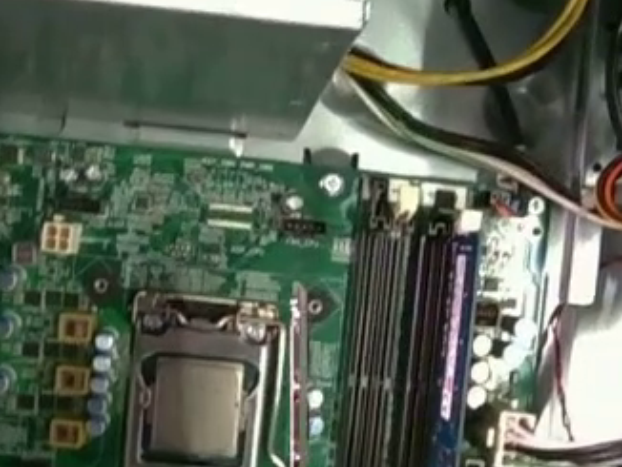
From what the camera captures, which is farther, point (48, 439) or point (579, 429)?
point (579, 429)

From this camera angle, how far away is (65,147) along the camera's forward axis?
260 mm

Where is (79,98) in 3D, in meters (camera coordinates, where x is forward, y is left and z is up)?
(0.224, 0.070, 0.041)

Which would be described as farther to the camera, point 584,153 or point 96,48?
point 584,153

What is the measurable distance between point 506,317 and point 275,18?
0.577 feet

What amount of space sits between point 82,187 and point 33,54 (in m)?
0.097

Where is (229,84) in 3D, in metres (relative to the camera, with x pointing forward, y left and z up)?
(0.184, 0.020, 0.036)

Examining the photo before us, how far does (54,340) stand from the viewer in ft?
0.849

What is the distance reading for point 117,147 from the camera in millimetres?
262

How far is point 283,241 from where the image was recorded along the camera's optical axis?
0.267 m

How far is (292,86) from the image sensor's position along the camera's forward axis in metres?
0.179

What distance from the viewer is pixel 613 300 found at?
0.969 feet

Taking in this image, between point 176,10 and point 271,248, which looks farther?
point 271,248

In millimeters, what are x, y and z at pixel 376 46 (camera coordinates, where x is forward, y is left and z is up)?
(282, -24, 69)

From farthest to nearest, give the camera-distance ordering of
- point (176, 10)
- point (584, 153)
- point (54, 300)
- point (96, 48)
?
point (584, 153) → point (54, 300) → point (96, 48) → point (176, 10)

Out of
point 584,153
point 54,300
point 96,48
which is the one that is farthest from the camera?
point 584,153

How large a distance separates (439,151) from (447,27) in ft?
0.169

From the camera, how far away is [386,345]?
0.870 ft

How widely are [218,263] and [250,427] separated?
0.058m

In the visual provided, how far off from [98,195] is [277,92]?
10.0 cm

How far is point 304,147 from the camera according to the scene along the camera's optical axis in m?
0.278

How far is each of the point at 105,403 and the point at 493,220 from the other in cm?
15.0

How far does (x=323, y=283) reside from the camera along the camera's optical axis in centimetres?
26.9
